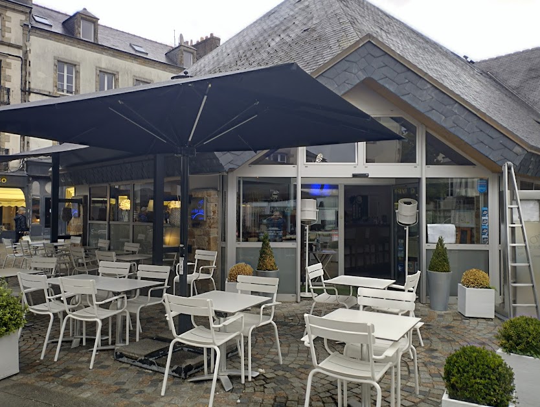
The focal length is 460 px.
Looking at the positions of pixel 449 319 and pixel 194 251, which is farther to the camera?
pixel 194 251

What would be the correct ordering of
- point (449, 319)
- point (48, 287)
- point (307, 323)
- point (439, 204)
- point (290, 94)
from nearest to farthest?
point (307, 323)
point (290, 94)
point (48, 287)
point (449, 319)
point (439, 204)

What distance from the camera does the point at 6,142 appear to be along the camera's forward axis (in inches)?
921

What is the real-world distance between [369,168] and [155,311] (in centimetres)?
473

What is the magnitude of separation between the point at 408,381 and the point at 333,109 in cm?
287

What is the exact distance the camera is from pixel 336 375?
340cm

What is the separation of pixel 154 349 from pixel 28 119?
284 cm

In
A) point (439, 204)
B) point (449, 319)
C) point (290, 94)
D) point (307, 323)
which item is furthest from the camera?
point (439, 204)

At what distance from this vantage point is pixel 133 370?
486 cm

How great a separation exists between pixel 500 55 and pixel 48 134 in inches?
602

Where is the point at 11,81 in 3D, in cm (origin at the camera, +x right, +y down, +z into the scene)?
(-1329, -629, 2348)

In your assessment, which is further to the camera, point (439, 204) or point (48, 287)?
point (439, 204)

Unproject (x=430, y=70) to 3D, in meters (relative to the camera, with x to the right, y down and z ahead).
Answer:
(3.33, -2.74, 9.45)

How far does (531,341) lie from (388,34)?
8.67m

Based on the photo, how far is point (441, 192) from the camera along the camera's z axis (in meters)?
8.73

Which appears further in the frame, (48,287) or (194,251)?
(194,251)

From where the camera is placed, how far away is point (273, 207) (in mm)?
8992

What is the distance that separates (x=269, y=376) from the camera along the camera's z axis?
186 inches

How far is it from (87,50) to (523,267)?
2594 centimetres

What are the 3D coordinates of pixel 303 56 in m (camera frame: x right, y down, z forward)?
(0.68, -2.96, 9.15)

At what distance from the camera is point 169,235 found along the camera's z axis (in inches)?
413

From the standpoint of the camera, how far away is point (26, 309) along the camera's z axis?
497 centimetres

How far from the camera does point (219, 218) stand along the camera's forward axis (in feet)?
30.1
